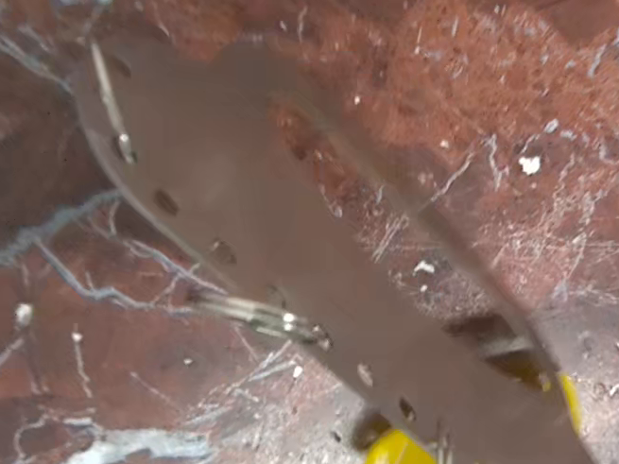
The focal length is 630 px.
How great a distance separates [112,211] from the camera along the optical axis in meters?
0.176

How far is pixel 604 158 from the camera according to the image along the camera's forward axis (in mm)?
181

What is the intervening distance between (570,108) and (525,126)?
0.050ft

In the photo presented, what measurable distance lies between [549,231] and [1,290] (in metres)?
0.146

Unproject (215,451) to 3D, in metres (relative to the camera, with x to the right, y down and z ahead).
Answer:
(-0.022, 0.054, 0.187)

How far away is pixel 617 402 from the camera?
0.633 ft

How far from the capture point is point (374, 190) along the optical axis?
0.179 m

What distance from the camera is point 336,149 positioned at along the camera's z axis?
0.579 feet

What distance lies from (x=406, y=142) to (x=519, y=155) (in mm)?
35

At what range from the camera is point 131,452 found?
0.185 metres

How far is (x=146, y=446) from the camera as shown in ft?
0.608

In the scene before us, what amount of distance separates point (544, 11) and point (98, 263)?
138 mm

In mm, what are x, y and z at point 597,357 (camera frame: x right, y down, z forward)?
(92, 37, 190)

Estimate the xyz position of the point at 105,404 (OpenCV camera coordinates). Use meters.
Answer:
(-0.049, 0.040, 0.183)

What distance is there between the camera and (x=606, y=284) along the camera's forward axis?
0.187m

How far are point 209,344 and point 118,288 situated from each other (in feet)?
0.087

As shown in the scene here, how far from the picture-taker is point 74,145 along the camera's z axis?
17.3cm

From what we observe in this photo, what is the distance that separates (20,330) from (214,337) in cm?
4.6
